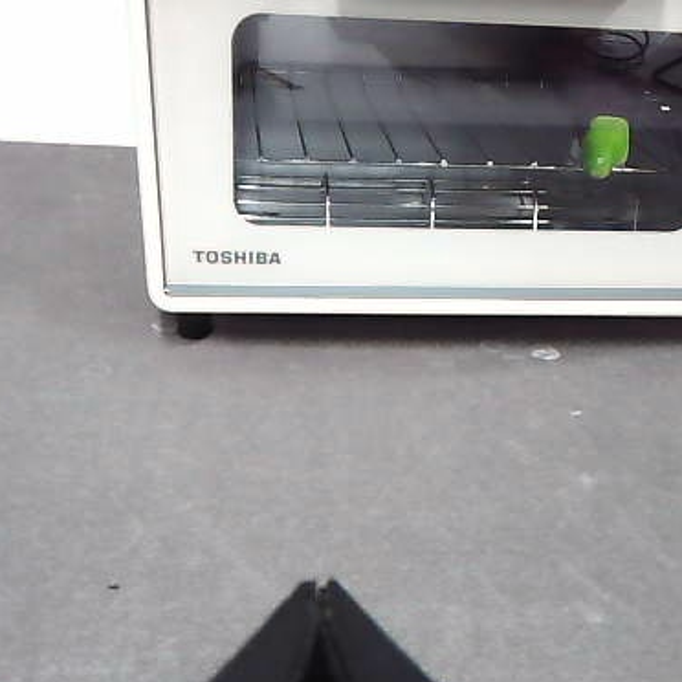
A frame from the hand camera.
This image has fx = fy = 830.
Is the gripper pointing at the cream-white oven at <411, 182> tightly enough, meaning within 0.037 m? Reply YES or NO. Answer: NO
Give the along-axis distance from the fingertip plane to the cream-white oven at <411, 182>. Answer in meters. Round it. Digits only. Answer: 0.30
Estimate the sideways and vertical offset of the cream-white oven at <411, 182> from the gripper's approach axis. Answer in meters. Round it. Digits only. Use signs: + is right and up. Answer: (0.04, 0.05)
